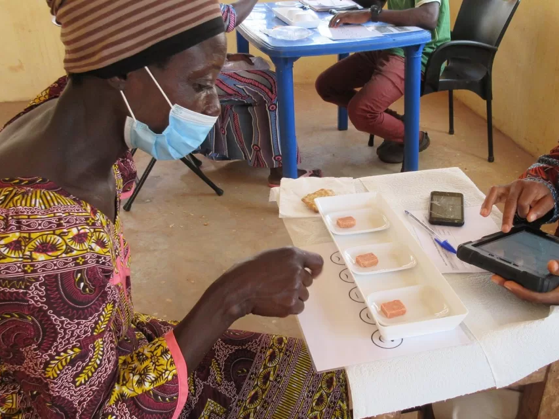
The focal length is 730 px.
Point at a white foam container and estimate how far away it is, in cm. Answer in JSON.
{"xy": [394, 283], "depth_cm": 108.7}
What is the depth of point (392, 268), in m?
1.10
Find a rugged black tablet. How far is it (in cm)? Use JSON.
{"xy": [521, 256], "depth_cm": 109.6}
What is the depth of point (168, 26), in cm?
96.0
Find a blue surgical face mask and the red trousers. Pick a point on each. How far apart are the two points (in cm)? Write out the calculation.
Blue surgical face mask: at (173, 133), depth ≈ 107.3 cm
Red trousers: at (371, 93), depth ≈ 274.0 cm
Difference in the image plane ≈ 49.3 cm
Depth difference = 274.0 - 107.3 = 166.7 cm
Distance = √(difference in the image plane² + depth difference²) = √(49.3² + 166.7²) = 173.8 cm
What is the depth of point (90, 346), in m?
0.91
